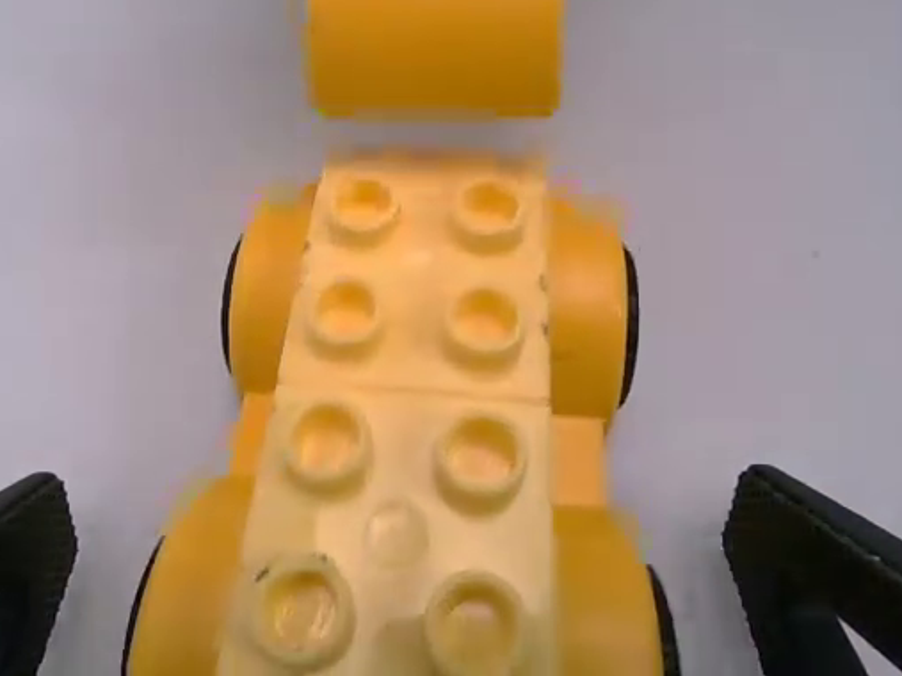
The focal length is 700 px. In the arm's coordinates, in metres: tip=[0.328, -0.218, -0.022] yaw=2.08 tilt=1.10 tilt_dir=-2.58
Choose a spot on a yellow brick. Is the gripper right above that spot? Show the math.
Yellow brick: pixel (395, 500)
Spot straight below the gripper: (401, 509)
Error right in the picture ≈ 0.002 m
Error up in the picture ≈ -0.006 m
Picture right, in the arm's axes = (cos(yaw), sin(yaw)) = (cos(2.08), sin(2.08)) = (-0.487, 0.873)
Picture up, in the arm's axes = (-sin(yaw), cos(yaw)) = (-0.873, -0.487)
Move = error right × picture right + error up × picture up = 0.002 × (-0.487, 0.873) + (-0.006) × (-0.873, -0.487) = (0.004, 0.005) m
Goal = tip + move = (0.328, -0.218) + (0.004, 0.005) = (0.332, -0.213) m
Length of the move = √(0.004² + 0.005²) = 0.006 m
Lined up (within 0.02 m)? 0.006 < 0.02, so yes
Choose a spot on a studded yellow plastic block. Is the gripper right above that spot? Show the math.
Studded yellow plastic block: pixel (424, 294)
Spot straight below the gripper: (401, 509)
Error right in the picture ≈ 0.006 m
Error up in the picture ≈ 0.019 m
Picture right, in the arm's axes = (cos(yaw), sin(yaw)) = (cos(2.08), sin(2.08)) = (-0.487, 0.873)
Picture up, in the arm's axes = (-sin(yaw), cos(yaw)) = (-0.873, -0.487)
Move = error right × picture right + error up × picture up = 0.006 × (-0.487, 0.873) + 0.019 × (-0.873, -0.487) = (-0.020, -0.004) m
Goal = tip + move = (0.328, -0.218) + (-0.020, -0.004) = (0.308, -0.222) m
Length of the move = √((-0.020)² + (-0.004)²) = 0.02040 m
Lined up (within 0.02 m)? 0.02040 ≥ 0.02, so no
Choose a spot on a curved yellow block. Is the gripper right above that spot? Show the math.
Curved yellow block: pixel (586, 249)
Spot straight below the gripper: (401, 509)
Error right in the picture ≈ 0.028 m
Error up in the picture ≈ 0.030 m
Picture right, in the arm's axes = (cos(yaw), sin(yaw)) = (cos(2.08), sin(2.08)) = (-0.487, 0.873)
Picture up, in the arm's axes = (-sin(yaw), cos(yaw)) = (-0.873, -0.487)
Move = error right × picture right + error up × picture up = 0.028 × (-0.487, 0.873) + 0.030 × (-0.873, -0.487) = (-0.040, 0.010) m
Goal = tip + move = (0.328, -0.218) + (-0.040, 0.010) = (0.288, -0.208) m
Length of the move = √((-0.040)² + 0.010²) = 0.041 m
Lined up (within 0.02 m)? 0.041 ≥ 0.02, so no
